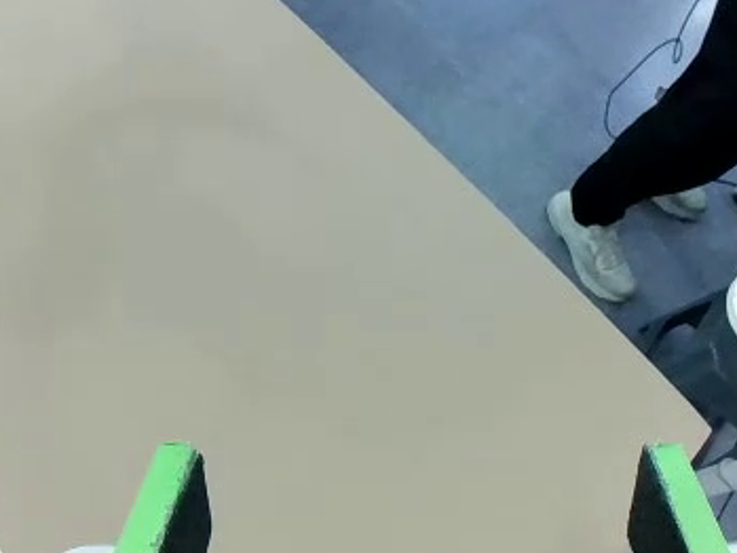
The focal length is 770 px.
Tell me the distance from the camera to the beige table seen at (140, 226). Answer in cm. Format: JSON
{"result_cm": 73.3}
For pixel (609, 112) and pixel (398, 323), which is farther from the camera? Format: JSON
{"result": "pixel (609, 112)"}
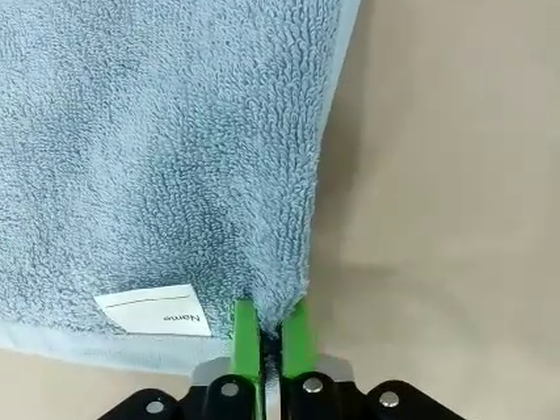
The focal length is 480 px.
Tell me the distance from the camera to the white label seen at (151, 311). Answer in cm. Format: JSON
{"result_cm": 16.0}
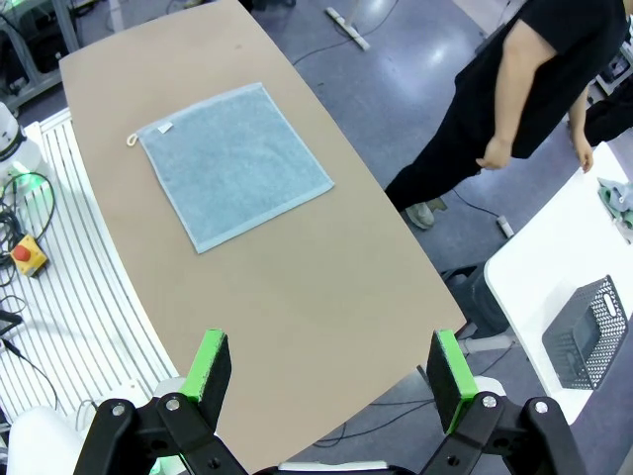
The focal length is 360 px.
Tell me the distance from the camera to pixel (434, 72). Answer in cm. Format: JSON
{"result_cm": 237.5}
